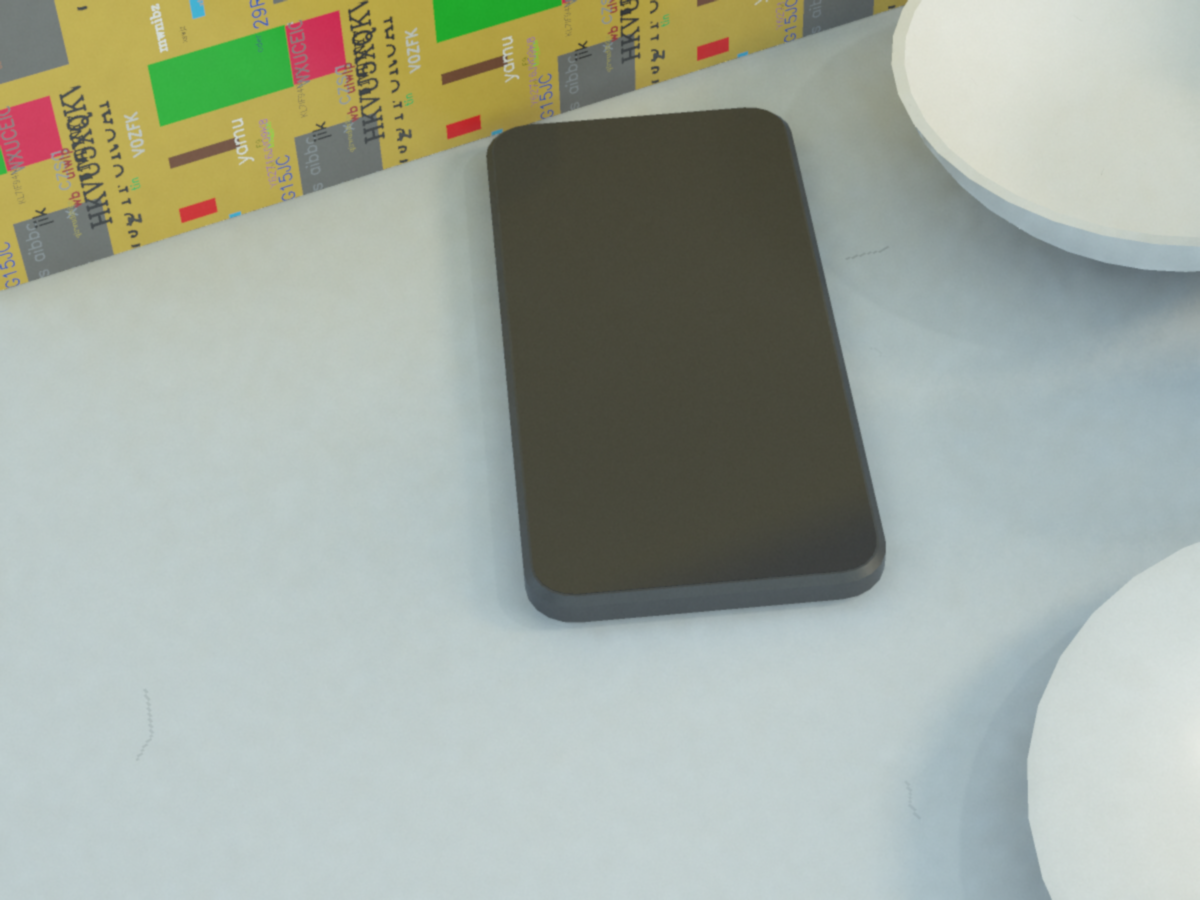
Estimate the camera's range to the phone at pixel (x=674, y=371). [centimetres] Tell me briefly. 52.7 cm from the camera.
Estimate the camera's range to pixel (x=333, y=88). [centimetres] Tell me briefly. 56.6 cm from the camera.
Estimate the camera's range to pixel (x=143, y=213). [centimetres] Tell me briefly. 56.6 cm from the camera.
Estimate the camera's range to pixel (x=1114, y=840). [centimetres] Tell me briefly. 43.6 cm from the camera.
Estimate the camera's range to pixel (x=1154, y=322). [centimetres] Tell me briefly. 54.5 cm from the camera.
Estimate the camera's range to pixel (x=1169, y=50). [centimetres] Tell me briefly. 60.2 cm from the camera.
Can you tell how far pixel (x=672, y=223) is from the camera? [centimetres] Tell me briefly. 56.1 cm.
